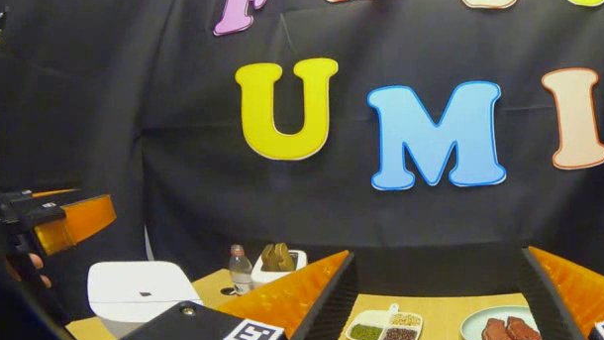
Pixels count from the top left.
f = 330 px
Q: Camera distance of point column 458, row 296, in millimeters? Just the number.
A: 758
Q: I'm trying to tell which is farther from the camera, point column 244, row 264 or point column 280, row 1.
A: point column 280, row 1
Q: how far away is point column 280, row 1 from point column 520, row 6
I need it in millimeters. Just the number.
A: 820
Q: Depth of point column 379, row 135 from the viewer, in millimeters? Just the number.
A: 848
